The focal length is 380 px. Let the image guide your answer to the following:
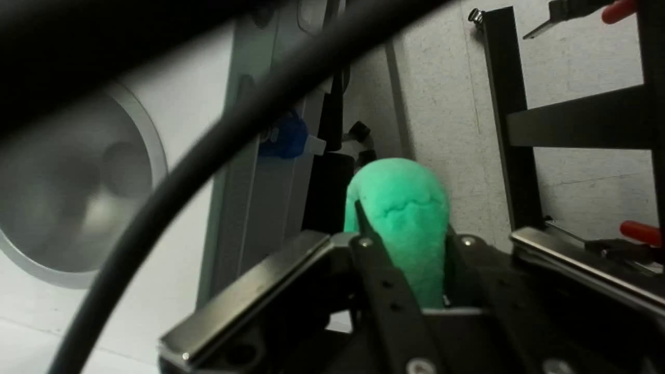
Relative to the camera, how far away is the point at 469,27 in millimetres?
1058

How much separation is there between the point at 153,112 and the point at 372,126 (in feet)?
3.023

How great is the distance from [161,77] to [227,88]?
0.046 m

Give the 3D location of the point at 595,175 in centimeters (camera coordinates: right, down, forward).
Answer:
(74.7, -3.3, 108.1)

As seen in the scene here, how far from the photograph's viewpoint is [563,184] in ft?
3.597

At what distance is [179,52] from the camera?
244 mm

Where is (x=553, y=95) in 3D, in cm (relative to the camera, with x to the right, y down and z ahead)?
(60.8, -25.1, 104.7)

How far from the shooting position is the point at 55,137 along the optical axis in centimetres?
28.7

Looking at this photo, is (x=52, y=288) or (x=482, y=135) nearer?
(x=52, y=288)

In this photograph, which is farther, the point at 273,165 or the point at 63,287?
the point at 273,165

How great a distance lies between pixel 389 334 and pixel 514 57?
1048mm

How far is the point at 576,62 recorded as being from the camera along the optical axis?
1.029 meters

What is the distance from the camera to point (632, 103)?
495 millimetres

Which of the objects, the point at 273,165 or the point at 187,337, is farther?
the point at 273,165

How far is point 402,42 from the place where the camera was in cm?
109.3

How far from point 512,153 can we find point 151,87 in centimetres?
97.2

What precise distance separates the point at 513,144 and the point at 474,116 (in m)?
0.160

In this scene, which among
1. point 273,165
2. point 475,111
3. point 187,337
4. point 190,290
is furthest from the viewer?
point 475,111

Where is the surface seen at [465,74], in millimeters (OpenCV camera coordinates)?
(377, -319, 1074)

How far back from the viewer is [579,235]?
1.109 m

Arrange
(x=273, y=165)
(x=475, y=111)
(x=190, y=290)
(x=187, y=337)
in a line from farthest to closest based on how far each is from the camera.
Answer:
(x=475, y=111)
(x=273, y=165)
(x=190, y=290)
(x=187, y=337)

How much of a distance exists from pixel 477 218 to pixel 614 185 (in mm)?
390

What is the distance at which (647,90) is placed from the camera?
1.118 feet
